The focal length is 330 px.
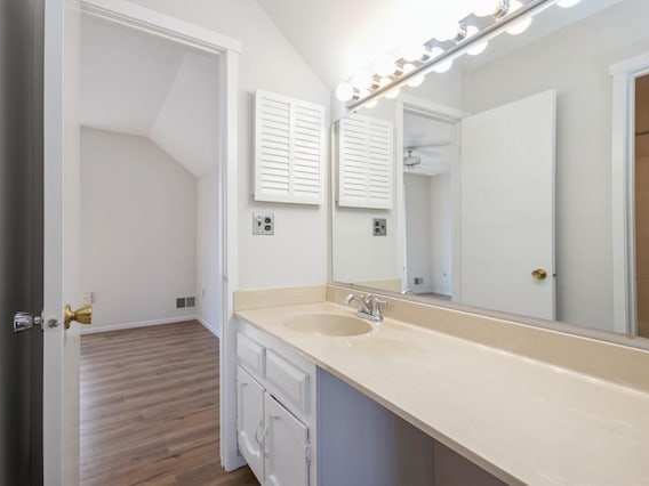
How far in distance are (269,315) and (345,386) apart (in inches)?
22.8

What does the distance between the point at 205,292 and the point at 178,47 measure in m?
3.20

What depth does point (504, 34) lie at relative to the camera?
3.64 feet

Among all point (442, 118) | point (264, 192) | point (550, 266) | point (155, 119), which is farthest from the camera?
point (155, 119)

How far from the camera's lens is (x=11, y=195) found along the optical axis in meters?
0.81

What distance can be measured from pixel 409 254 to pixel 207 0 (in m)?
1.53

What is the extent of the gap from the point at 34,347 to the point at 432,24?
1722 mm

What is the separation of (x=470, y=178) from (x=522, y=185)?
19cm

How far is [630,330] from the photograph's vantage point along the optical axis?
2.68 feet

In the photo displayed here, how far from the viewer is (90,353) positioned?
3.18 meters

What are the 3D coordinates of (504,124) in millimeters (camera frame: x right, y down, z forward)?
(622, -408, 1115)

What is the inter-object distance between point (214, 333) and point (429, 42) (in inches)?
140

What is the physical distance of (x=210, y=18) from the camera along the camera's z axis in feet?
5.08

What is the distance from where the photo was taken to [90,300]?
375 centimetres

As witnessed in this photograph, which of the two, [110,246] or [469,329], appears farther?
[110,246]

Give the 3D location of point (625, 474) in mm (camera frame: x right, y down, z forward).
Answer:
(459, 353, 488)

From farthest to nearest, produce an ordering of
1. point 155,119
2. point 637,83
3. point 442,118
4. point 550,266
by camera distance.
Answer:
point 155,119 → point 442,118 → point 550,266 → point 637,83

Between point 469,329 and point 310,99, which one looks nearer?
point 469,329

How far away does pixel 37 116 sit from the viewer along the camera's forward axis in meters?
0.81

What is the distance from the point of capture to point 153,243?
4272mm

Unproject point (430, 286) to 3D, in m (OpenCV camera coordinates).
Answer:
(0.45, 0.19, 1.38)

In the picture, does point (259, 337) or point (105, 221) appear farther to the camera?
point (105, 221)

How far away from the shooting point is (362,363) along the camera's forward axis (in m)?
0.94
